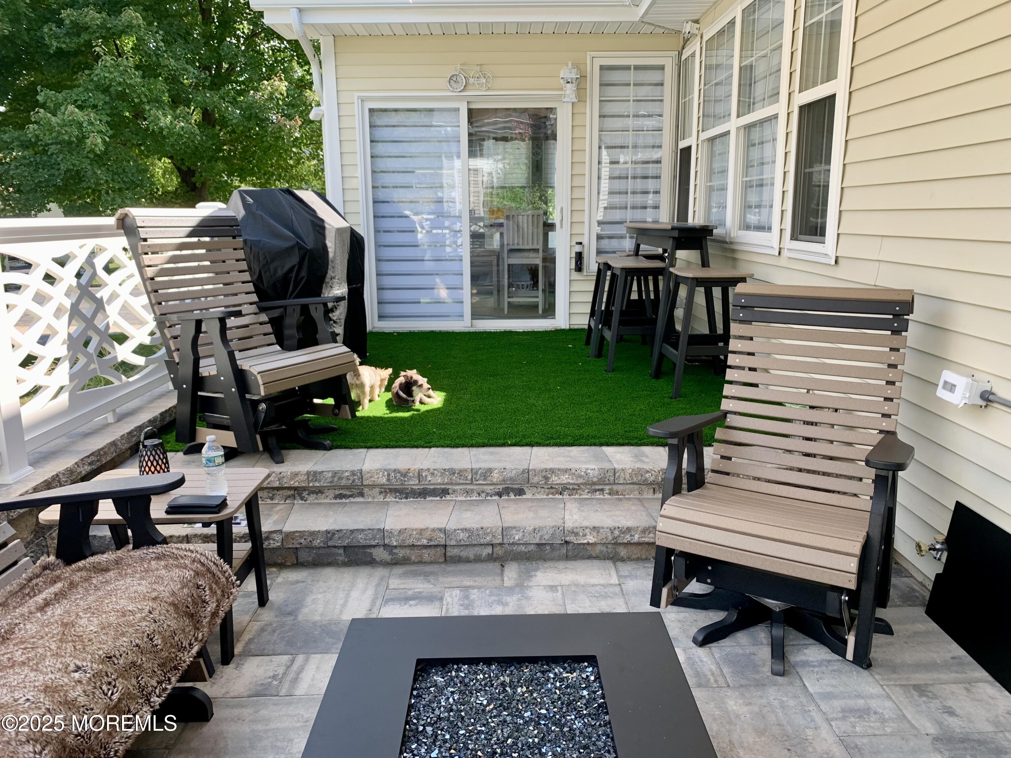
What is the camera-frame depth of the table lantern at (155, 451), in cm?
249.1
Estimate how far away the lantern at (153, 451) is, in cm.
249.1
